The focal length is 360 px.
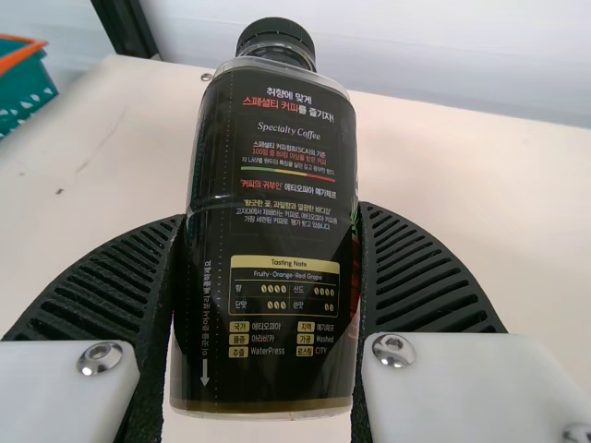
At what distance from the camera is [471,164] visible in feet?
1.02

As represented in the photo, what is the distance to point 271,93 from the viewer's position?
110mm

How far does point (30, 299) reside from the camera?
0.28 m

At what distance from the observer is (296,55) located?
13.4 cm

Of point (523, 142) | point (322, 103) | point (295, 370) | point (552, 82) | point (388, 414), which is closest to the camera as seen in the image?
point (388, 414)

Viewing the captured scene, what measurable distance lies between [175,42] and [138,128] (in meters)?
0.18

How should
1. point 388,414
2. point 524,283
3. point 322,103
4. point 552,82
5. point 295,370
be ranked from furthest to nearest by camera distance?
point 552,82, point 524,283, point 322,103, point 295,370, point 388,414

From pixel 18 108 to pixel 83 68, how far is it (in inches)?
8.39

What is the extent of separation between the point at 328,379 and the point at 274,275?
0.03 meters

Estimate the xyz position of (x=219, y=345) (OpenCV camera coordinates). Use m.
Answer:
(-0.020, 0.032, 0.092)

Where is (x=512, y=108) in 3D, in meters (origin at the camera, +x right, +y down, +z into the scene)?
(0.228, -0.119, 0.380)

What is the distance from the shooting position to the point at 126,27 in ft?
1.52

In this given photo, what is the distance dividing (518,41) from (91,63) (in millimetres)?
602

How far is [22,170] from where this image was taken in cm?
36.8

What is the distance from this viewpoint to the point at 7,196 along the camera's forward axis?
1.138ft

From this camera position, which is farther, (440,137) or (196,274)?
(440,137)

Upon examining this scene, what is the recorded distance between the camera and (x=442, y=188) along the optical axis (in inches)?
11.74

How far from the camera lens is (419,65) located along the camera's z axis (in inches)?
15.32

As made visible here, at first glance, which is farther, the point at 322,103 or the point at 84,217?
the point at 84,217

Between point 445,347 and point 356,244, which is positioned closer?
point 445,347

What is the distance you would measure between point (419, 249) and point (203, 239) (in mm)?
59

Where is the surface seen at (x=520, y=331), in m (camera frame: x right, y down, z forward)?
(0.141, 0.070, 0.225)

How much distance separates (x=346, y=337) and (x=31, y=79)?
49.9 cm
